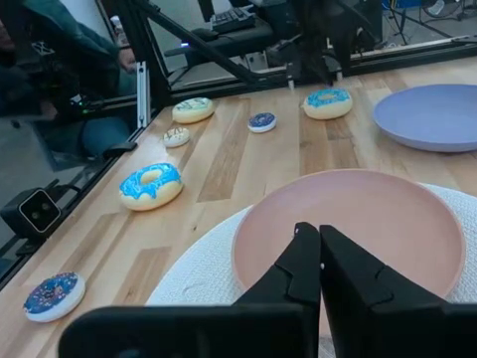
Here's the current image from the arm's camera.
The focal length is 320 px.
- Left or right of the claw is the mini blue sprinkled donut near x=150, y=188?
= left
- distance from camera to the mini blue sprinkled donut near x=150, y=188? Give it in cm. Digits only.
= 40.3
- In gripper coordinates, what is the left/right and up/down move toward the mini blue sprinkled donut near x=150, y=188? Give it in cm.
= 17.9 left, 9.3 down
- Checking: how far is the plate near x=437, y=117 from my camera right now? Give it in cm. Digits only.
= 47.4
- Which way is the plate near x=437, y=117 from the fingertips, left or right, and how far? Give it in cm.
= 21.6 right
